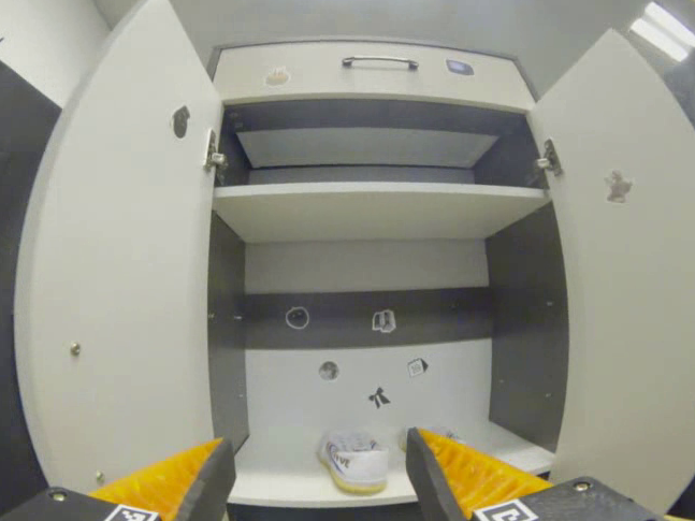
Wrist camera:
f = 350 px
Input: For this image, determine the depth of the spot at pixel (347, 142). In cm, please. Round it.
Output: 63 cm.
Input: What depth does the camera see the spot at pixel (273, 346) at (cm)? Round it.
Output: 71 cm.
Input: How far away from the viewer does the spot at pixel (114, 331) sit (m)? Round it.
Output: 0.21 m.
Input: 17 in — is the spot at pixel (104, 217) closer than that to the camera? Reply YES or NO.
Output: YES.
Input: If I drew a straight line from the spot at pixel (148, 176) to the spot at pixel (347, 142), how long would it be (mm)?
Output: 448 mm.
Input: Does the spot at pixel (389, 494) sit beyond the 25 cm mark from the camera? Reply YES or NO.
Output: YES.
